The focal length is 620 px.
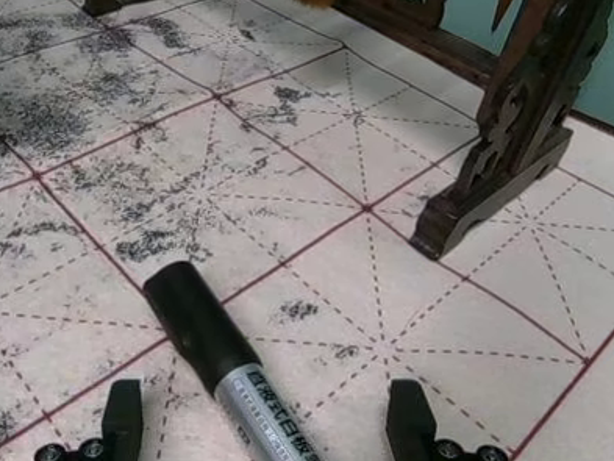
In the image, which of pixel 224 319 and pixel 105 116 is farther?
pixel 105 116

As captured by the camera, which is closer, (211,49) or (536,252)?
(536,252)

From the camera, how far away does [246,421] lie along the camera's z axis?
17.5cm

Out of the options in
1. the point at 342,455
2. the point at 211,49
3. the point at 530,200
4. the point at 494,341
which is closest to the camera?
the point at 342,455

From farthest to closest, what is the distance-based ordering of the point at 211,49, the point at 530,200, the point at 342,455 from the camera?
the point at 211,49 → the point at 530,200 → the point at 342,455

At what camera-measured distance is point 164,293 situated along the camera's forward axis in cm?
20.2

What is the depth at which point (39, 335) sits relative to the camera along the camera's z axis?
198 millimetres

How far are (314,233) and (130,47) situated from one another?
17.0 cm

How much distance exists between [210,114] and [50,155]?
0.260ft

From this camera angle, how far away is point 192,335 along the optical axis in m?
0.191

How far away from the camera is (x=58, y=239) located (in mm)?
229

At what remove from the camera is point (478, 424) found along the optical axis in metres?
0.200

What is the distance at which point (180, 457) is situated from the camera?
17.8 cm

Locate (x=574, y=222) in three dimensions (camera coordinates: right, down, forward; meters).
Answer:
(0.113, -0.004, 0.274)

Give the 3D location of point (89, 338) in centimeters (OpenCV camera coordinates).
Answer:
(-7.3, 3.6, 20.1)

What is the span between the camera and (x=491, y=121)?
0.224 m

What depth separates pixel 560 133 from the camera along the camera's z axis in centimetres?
28.5

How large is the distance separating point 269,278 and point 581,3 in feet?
0.467

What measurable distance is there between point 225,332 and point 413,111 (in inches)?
7.09

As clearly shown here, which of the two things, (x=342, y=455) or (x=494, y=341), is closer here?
(x=342, y=455)

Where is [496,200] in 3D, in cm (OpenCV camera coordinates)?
(7.6, -1.2, 25.9)

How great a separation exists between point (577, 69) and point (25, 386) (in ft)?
0.741

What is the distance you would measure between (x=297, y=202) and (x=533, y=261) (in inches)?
3.83
